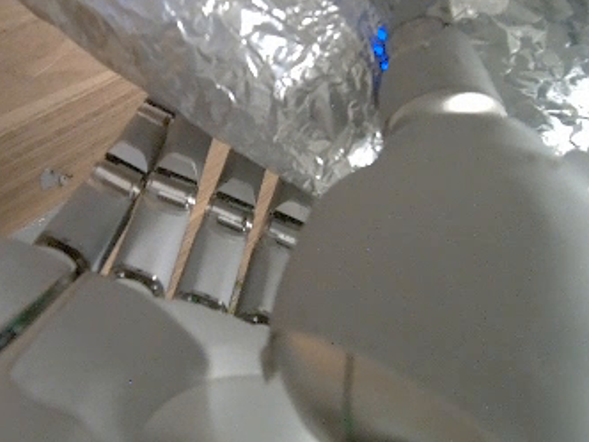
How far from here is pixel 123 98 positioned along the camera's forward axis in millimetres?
276

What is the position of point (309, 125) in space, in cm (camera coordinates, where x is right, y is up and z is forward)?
(0.3, 2.3, 10.3)

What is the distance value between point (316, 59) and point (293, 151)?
0.072 feet

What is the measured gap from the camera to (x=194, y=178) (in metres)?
0.115

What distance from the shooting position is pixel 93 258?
9.0 cm

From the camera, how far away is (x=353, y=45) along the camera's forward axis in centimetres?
9.8

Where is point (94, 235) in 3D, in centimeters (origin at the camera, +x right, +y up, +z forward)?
(-5.0, -0.3, 9.2)

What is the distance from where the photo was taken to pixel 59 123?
0.788ft

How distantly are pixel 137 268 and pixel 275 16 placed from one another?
0.218ft

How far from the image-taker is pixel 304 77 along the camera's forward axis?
9.8 centimetres

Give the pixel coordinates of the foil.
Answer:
(236, 0)

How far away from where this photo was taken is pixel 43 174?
0.804ft

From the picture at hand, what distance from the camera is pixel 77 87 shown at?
24.0 cm
